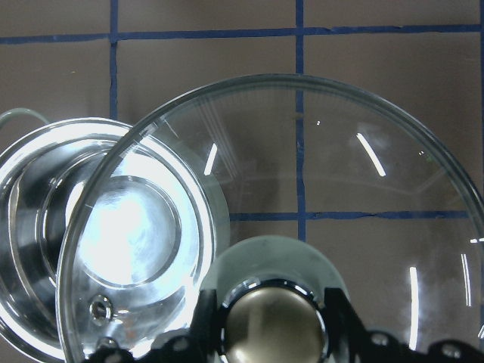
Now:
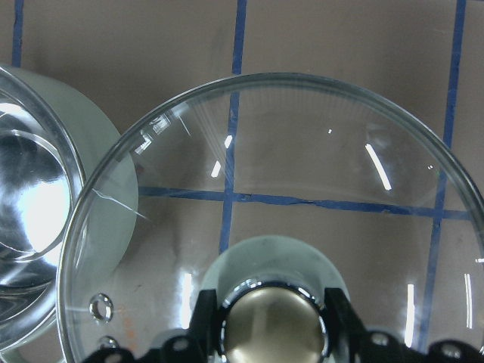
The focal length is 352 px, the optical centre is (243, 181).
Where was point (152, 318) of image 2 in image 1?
hidden
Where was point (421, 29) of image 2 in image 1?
[453, 60]
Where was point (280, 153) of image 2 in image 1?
[342, 174]
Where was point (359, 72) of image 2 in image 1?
[403, 100]
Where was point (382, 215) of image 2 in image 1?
[437, 221]
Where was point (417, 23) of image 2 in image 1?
[449, 54]
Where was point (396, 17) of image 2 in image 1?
[430, 52]
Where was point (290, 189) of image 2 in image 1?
[353, 205]
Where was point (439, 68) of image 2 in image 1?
[472, 90]
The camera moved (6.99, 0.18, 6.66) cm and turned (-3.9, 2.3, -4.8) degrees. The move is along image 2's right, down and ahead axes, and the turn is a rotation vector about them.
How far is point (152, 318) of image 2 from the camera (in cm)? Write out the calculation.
Same point in image 1: hidden, so can't triangulate
Depth ~ 36.9 cm
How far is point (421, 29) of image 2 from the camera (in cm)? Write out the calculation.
Same point in image 1: (453, 60)
Lens distortion: small
Corrected for the turn = (453, 60) rotated by (3.9, -2.3, 4.8) degrees = (449, 53)
Parallax in x = 449 - 421 = 28 px
Pixels from centre = 449 - 243 = 206 px
Depth = (focal length * move right - pixels from centre * move ahead) / parallax = (352 * 6.99 - 206 * 6.66) / 28 = (2460.48 - 1371.96) / 28 = 1088.52 / 28 = 38.9 cm
